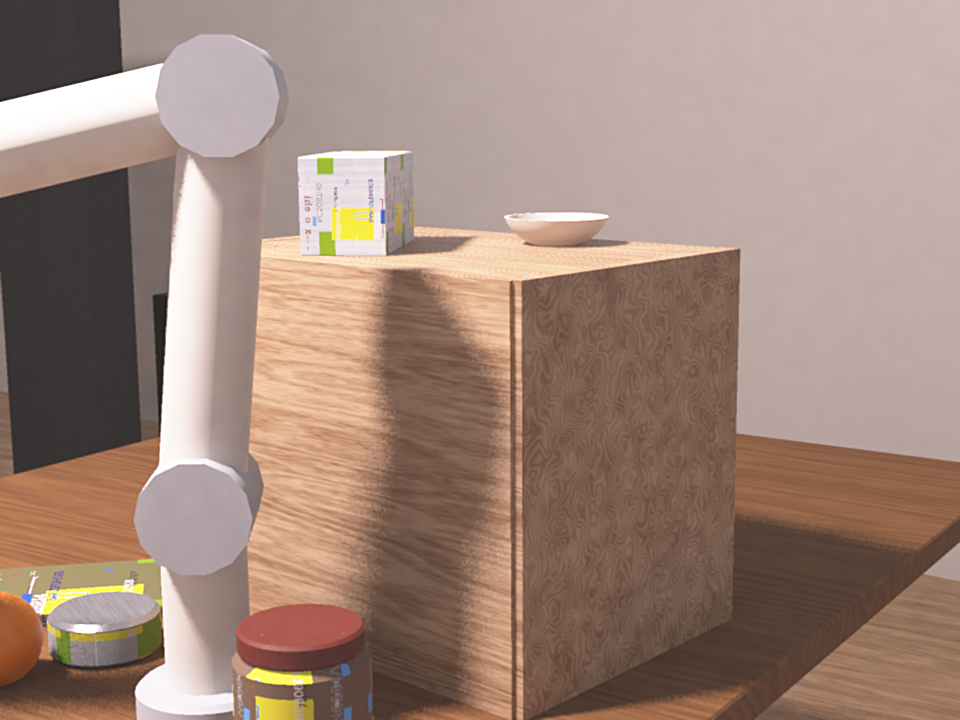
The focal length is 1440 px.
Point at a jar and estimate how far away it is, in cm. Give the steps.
Position in the image: (302, 665)
Endpoints: (232, 662), (371, 662)
Apparent span = 371 - 232 = 139 px
Actual span ~ 8.0 cm
Depth = focal length * actual span / apparent span = 1440 * 8.0 / 139 = 82.9 cm
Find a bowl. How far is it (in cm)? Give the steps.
Position in the image: (556, 228)
Endpoints: (512, 229), (600, 229)
Apparent span = 600 - 512 = 88 px
Actual span ~ 7.0 cm
Depth = focal length * actual span / apparent span = 1440 * 7.0 / 88 = 114.5 cm
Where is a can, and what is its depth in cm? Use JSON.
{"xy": [104, 630], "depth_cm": 107.5}
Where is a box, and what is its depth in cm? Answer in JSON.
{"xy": [355, 203], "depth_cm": 108.8}
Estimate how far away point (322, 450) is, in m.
1.082
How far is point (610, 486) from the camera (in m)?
1.031
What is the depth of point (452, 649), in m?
1.017
